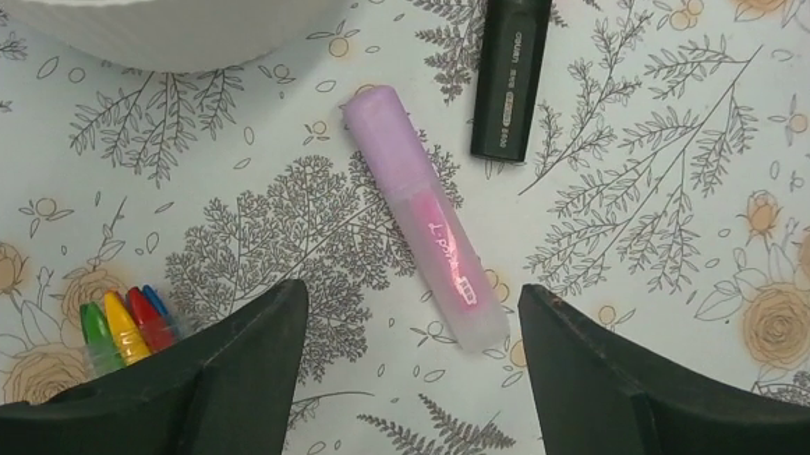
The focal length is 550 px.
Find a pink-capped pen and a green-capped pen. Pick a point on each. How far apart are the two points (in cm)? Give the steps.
Pink-capped pen: pixel (398, 161), depth ≈ 22.0 cm
Green-capped pen: pixel (95, 327), depth ≈ 19.2 cm
Difference in the image plane ≈ 12.3 cm
Depth difference = 22.0 - 19.2 = 2.8 cm
Distance = √(difference in the image plane² + depth difference²) = √(12.3² + 2.8²) = 12.6 cm
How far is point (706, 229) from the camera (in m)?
0.26
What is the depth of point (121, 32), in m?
0.15
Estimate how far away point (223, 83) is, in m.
0.23
